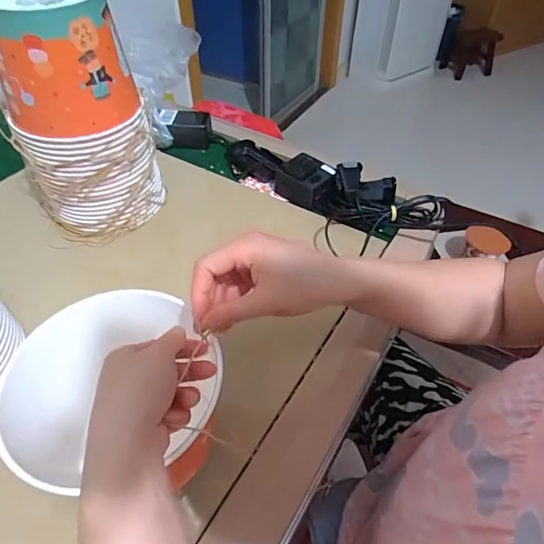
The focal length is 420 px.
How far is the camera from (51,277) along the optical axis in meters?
0.59

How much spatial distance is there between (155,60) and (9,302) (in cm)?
61.6

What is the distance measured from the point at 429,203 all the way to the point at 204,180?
362 millimetres

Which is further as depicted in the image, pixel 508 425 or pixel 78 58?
pixel 78 58

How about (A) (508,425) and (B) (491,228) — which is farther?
(B) (491,228)

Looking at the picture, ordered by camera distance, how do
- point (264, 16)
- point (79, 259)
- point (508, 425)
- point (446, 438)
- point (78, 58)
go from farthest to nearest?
1. point (264, 16)
2. point (79, 259)
3. point (78, 58)
4. point (446, 438)
5. point (508, 425)

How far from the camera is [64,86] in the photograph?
0.46 m

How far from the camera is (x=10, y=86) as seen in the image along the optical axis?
0.46 m

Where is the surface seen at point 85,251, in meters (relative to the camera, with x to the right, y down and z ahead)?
(-0.267, -0.030, 0.597)

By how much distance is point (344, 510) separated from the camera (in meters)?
0.53

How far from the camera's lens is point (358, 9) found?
247.0 cm

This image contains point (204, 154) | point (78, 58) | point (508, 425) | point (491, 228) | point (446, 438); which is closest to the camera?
point (508, 425)

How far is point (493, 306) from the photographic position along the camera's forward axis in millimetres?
378

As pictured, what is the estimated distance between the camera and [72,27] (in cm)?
43.2

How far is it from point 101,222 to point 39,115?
161 millimetres

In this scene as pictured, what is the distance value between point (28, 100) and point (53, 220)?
200 mm

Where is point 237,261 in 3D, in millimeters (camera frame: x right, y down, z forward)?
(-25, -8, 303)

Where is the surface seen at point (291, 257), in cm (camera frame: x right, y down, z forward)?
(1.4, -1.0, 30.6)

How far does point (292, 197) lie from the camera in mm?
665

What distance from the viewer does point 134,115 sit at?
538 millimetres

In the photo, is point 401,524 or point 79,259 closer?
point 401,524

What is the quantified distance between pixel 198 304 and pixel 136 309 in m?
0.09
